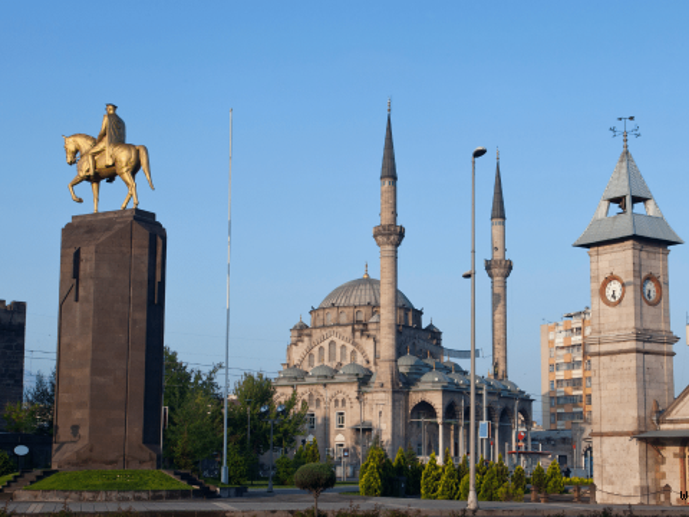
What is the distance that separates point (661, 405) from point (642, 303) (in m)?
4.13

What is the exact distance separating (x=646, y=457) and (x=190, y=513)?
1952 centimetres

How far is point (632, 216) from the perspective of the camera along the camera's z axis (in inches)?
1514

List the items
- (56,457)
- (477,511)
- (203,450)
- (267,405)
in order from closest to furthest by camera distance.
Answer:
(477,511), (56,457), (203,450), (267,405)

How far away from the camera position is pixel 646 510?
28.9 metres

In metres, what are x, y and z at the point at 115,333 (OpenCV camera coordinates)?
(-7.92, 2.61, 33.02)

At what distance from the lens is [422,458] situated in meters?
76.8

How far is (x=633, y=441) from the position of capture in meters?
36.7

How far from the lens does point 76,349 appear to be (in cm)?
3309

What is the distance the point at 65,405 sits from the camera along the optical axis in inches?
1293

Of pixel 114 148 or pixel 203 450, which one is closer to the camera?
pixel 114 148

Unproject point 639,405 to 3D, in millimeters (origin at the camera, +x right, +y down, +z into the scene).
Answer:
(11586, 5780, 36805)

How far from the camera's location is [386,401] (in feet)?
254

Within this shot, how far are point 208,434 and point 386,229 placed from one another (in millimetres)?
32108

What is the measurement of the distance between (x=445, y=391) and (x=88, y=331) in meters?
50.4

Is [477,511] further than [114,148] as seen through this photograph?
No

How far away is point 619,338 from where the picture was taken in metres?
37.6

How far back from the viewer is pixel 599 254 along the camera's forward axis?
129 feet

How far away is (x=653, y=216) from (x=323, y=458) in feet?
139

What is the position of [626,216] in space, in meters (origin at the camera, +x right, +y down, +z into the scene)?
(11.59, -1.74, 38.52)

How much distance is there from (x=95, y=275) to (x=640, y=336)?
68.8 ft

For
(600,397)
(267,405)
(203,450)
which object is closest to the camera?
(600,397)
